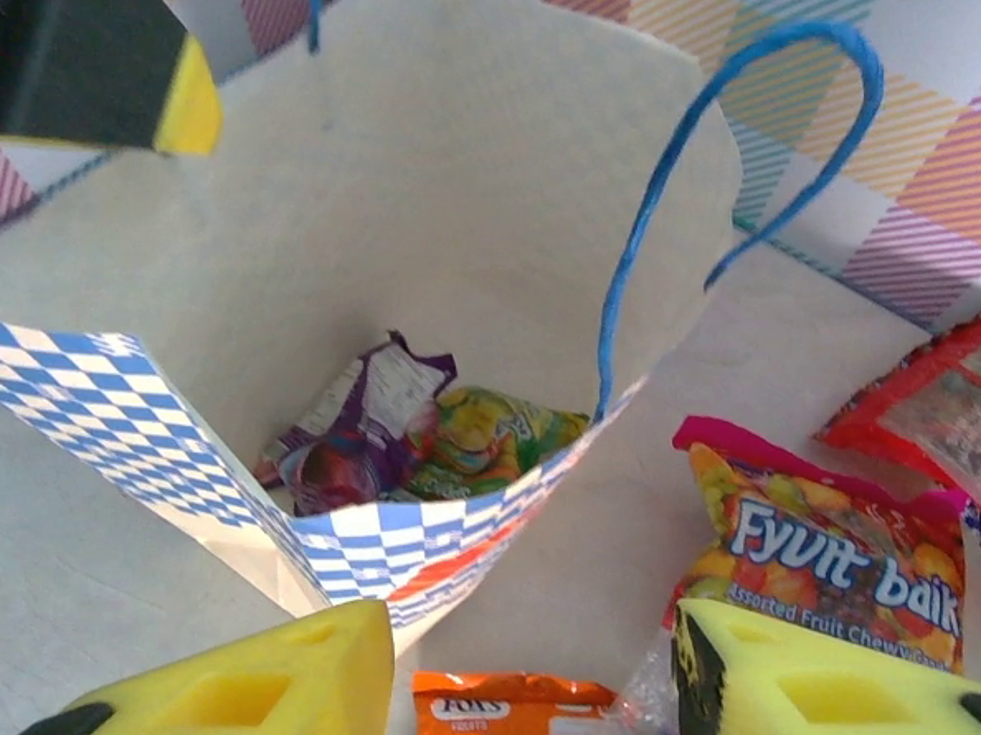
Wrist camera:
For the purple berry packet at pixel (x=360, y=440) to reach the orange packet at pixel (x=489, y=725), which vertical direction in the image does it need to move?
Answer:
down
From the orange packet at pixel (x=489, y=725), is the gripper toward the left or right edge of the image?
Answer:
right
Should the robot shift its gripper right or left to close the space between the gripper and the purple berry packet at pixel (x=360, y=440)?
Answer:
left
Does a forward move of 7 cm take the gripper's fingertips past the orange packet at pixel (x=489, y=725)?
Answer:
nope
